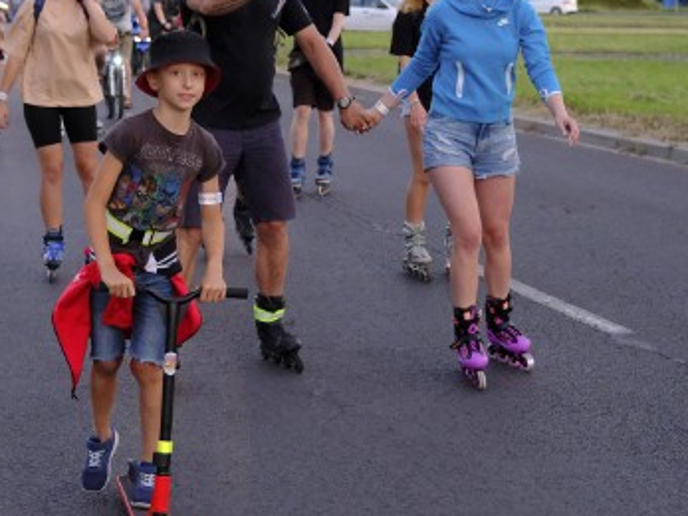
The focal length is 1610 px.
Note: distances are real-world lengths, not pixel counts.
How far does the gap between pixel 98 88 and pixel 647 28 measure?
48.5m

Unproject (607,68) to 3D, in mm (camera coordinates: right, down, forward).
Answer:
(4519, -3245, 27632)

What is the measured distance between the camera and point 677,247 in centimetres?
1005

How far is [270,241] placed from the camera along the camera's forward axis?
684cm

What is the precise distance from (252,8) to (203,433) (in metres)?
1.77

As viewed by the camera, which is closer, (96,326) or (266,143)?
(96,326)

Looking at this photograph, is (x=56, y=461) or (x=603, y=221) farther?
(x=603, y=221)

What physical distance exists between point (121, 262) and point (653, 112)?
1402 cm

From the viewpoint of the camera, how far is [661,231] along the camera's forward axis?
10.7 metres

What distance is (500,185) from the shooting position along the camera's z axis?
674 centimetres

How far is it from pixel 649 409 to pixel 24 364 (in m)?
2.70

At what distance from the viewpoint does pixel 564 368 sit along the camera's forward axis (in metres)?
6.88

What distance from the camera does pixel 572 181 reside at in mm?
13519

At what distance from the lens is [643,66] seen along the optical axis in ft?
92.5

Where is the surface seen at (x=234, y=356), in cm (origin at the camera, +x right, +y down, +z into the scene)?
(-49, 44, 720)

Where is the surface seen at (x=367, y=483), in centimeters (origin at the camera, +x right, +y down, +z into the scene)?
(8, 73, 527)

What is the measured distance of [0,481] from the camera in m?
5.36

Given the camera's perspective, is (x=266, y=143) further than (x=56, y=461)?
Yes

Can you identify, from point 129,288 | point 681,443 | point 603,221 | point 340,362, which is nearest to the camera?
point 129,288

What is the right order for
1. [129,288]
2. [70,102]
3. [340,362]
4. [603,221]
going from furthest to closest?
[603,221] > [70,102] > [340,362] > [129,288]

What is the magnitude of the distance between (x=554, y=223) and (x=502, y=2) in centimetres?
454

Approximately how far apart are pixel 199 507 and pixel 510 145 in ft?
7.85

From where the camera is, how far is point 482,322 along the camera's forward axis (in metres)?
7.86
